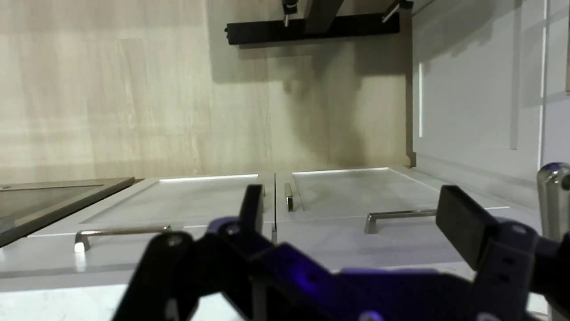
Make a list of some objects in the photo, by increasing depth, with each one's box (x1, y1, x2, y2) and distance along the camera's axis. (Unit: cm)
1. white cabinet: [0, 173, 274, 291], 47.8 cm
2. white cabinet: [275, 167, 536, 270], 62.5 cm
3. white cabinet: [413, 0, 547, 208], 78.8 cm
4. stainless steel oven: [0, 177, 135, 247], 82.1 cm
5. black metal stand: [226, 0, 413, 45], 101.6 cm

